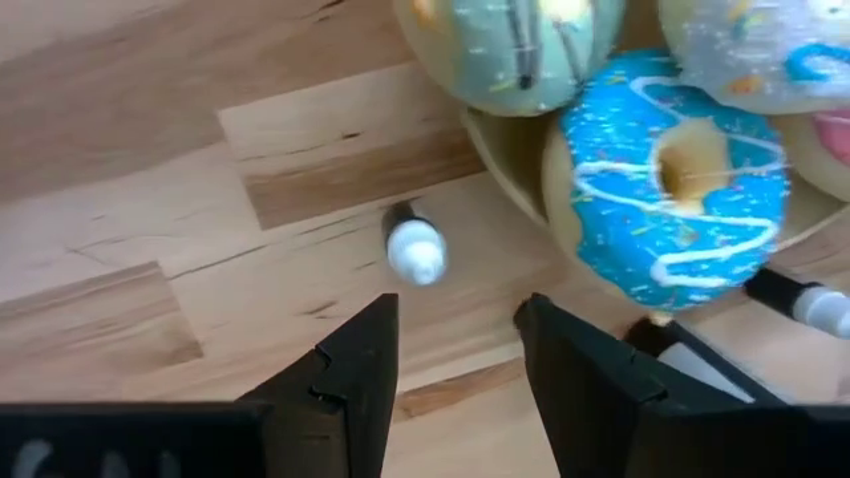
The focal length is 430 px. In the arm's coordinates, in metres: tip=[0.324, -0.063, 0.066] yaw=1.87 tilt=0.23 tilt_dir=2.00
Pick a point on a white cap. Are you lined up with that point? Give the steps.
White cap: at (417, 252)
Going straight down, the gripper lands at: (446, 284)
Gap right in the picture: about -0.008 m
Gap up in the picture: about 0.010 m
Picture right, in the arm's axes = (cos(yaw), sin(yaw)) = (cos(1.87), sin(1.87)) = (-0.295, 0.956)
Picture up, in the arm's axes = (-sin(yaw), cos(yaw)) = (-0.956, -0.295)
Move = gap right * picture right + gap up * picture up = -0.008 * (-0.295, 0.956) + 0.010 * (-0.956, -0.295) = (-0.007, -0.011) m
Target = tip + move = (0.324, -0.063) + (-0.007, -0.011) = (0.317, -0.074) m
Length of the move = sqrt((-0.007)^2 + (-0.011)^2) = 0.013 m
Lined up (within 0.02 m)? 0.013 < 0.02, so yes
